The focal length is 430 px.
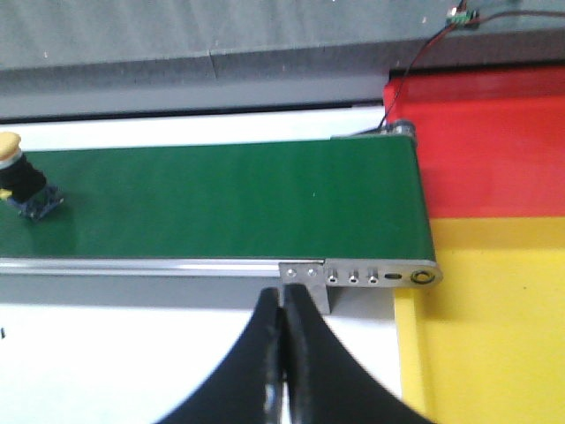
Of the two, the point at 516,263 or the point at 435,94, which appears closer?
the point at 516,263

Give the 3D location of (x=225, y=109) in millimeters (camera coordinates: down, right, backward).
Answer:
(-130, -76, -611)

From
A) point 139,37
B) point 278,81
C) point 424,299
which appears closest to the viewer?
point 424,299

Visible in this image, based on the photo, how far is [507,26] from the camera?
485 mm

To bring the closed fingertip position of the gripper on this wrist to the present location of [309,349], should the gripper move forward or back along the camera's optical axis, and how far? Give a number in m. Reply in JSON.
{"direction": "back", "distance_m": 0.035}

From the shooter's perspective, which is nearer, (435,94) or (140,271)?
(140,271)

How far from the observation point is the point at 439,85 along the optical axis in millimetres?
540

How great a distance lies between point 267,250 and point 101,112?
1.434ft

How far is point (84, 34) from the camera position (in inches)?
25.92

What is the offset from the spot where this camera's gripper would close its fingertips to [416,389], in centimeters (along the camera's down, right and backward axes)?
(8.7, 8.4, -16.2)

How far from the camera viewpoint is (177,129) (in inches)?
23.61

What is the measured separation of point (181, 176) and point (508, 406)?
31.1 centimetres

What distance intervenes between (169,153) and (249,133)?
15.7 cm

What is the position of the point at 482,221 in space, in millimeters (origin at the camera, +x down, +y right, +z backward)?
(16, 171, -369)

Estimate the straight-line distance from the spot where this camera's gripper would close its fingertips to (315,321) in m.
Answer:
0.026

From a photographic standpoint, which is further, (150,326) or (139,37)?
(139,37)

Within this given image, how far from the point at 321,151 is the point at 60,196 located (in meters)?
0.246

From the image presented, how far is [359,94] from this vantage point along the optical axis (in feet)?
1.868

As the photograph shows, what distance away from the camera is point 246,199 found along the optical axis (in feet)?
1.215

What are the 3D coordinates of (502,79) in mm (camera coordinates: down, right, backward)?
(-146, 267, -525)

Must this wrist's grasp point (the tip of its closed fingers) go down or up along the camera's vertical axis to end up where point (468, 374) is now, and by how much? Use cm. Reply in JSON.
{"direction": "down", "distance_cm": 8.8}

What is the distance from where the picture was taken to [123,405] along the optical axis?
328 mm

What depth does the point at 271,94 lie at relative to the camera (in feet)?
1.911

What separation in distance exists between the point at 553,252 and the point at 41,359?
437 mm

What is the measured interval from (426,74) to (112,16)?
0.499m

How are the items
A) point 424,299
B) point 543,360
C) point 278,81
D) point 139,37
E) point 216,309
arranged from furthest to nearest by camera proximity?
1. point 139,37
2. point 278,81
3. point 216,309
4. point 424,299
5. point 543,360

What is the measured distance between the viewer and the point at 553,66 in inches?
20.29
